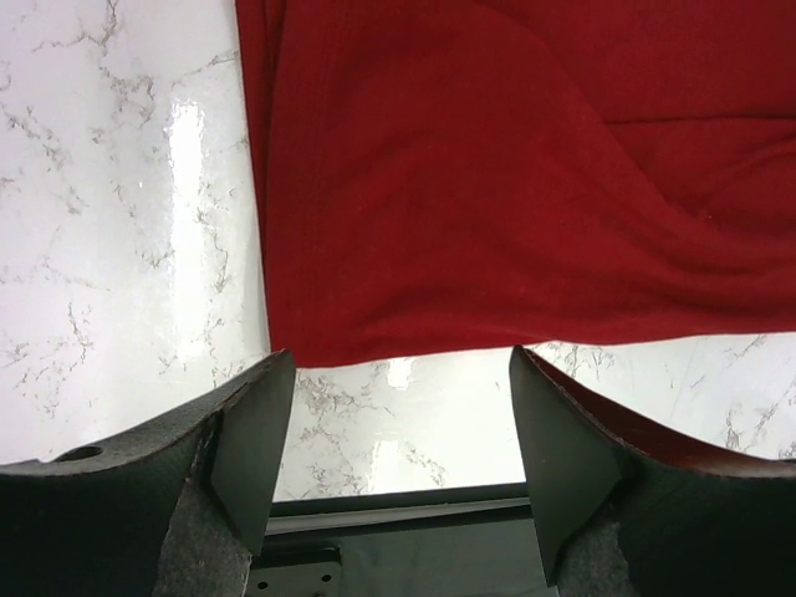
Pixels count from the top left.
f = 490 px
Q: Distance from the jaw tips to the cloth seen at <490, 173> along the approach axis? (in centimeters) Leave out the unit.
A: 13.1
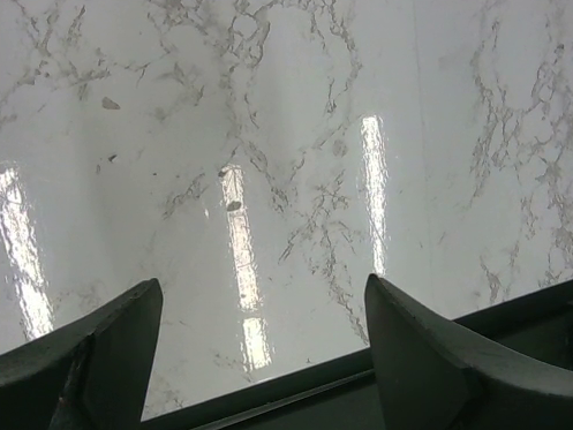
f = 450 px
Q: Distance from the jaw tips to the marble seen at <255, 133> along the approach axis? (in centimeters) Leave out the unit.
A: 17.6
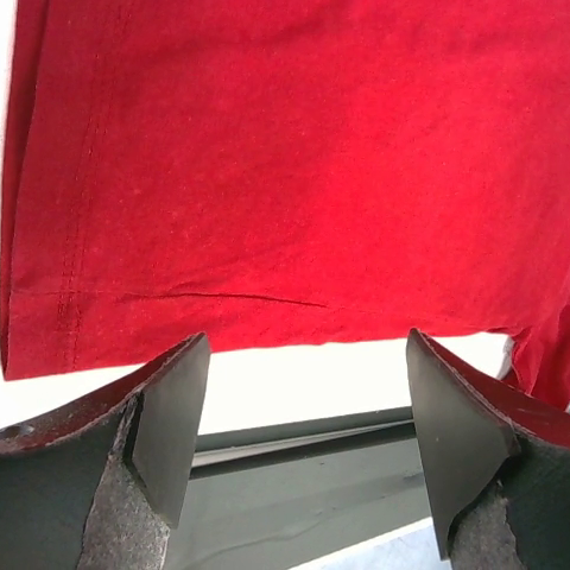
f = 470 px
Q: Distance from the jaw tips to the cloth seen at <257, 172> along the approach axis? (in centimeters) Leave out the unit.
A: 9.5
